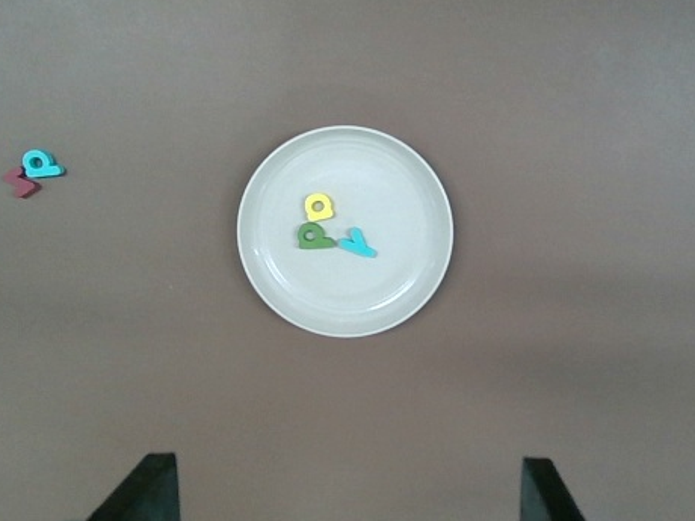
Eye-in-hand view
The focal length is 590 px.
Input: how far away is the spot at (432,429) from the camera in this shot
Report lengths in centimeters. Number only.
Output: 60.8
Input: distance camera the spot at (583,169)
Report lengths in centimeters. Number only.
Output: 54.1
Input: In three-dimensional space, how far apart are the spot at (318,320) and the spot at (583,169)? Report lengths in centimeters. Number only.
Output: 29.4
Input: If you stretched a string from the spot at (21,496) straight to the spot at (432,429), how long would it be? Report lengths in centimeters. Number only.
Output: 44.4
Input: How far is the spot at (481,462) from me, looking through this camera? Report lengths in centimeters. Number only.
Output: 61.4
Input: Looking at this photo, what's the depth of the spot at (21,496)? Report lengths in centimeters. Number only.
Output: 64.9
Input: Depth to the spot at (318,320), please. Report lengths in centimeters. Number only.
Output: 57.2
